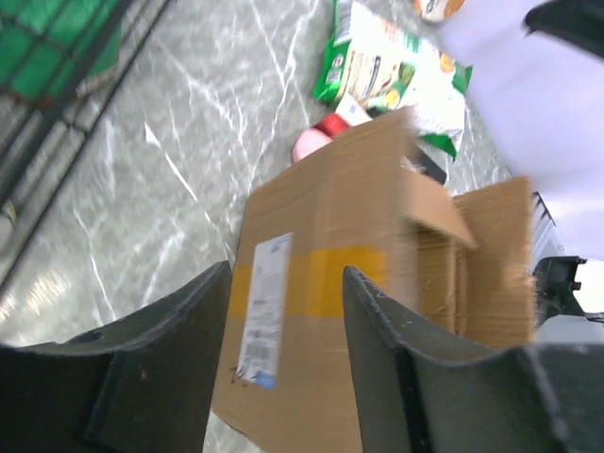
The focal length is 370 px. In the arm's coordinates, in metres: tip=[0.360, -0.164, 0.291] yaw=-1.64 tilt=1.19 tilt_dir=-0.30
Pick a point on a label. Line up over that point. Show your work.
Label: at (259, 354)
Going straight down, the gripper lands at: (163, 301)
Error right in the picture ≈ 0.061 m
Error up in the picture ≈ -0.046 m
Picture right, in the arm's axes = (cos(yaw), sin(yaw)) = (cos(-1.64), sin(-1.64)) = (-0.069, -0.998)
Picture up, in the arm's axes = (-sin(yaw), cos(yaw)) = (0.998, -0.069)
Move = error right × picture right + error up × picture up = 0.061 × (-0.069, -0.998) + (-0.046) × (0.998, -0.069) = (-0.050, -0.058) m
Target = tip + move = (0.360, -0.164) + (-0.050, -0.058) = (0.310, -0.222) m
Length of the move = √((-0.050)² + (-0.058)²) = 0.077 m
Lined up before the move (within 0.02 m)? 0.077 ≥ 0.02, so no
